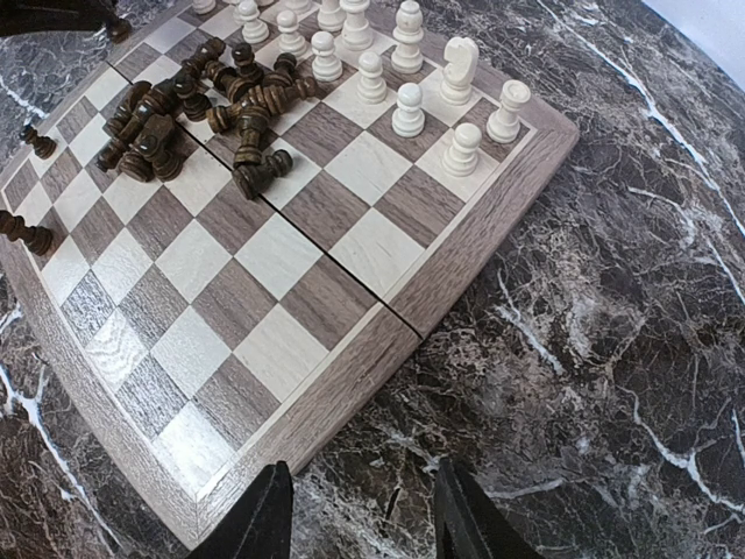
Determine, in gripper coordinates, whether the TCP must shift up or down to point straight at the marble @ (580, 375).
In the gripper's own frame, pointing straight at the marble @ (580, 375) requires the gripper to move down.
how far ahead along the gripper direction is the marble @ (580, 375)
Along the gripper's pointing direction, the marble @ (580, 375) lies ahead of the fingertips by 76 millimeters.
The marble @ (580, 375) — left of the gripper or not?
no
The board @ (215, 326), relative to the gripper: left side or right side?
In the photo, the board @ (215, 326) is found to the left of the gripper.
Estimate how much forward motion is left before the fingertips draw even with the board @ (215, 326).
Looking down the gripper's axis, the fingertips are behind the board @ (215, 326) by 78 millimeters.
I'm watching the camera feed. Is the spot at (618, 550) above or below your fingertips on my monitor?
In the image, the spot at (618, 550) is below the fingertips.
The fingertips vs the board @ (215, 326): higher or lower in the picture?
In the picture, the fingertips appear lower than the board @ (215, 326).
